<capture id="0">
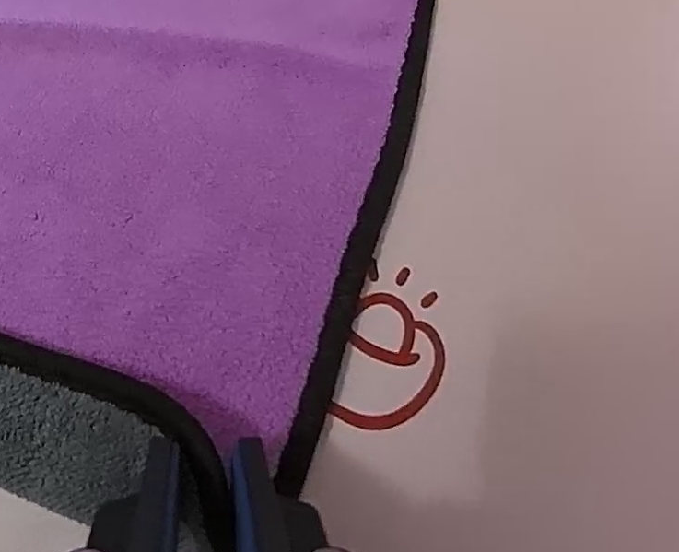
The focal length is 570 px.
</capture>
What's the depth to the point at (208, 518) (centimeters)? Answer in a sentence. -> It's roughly 10.8 cm from the lens.
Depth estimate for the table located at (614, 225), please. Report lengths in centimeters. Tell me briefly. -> Around 17.4 cm.
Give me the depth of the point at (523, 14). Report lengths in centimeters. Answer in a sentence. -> I'd say 21.6 cm.
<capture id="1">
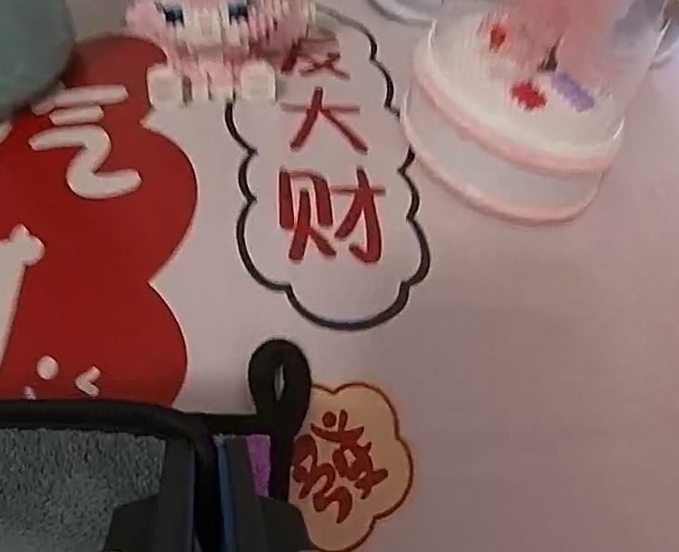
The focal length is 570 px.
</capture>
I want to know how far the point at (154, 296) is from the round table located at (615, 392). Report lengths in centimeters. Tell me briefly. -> Around 18.4 cm, point to point.
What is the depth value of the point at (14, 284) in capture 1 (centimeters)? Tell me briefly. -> Depth: 18.9 cm.
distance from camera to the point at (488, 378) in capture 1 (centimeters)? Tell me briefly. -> Depth: 19.9 cm.
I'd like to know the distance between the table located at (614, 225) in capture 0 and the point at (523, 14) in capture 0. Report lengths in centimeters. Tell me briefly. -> 10.3 cm
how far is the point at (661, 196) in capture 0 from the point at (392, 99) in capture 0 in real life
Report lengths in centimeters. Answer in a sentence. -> That's roughly 10.5 cm.
